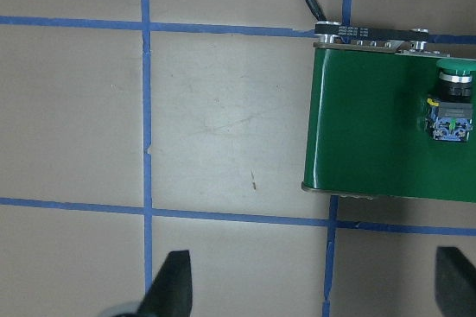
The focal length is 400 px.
How much space is there between your fingertips and the green-capped button?

28.7 cm

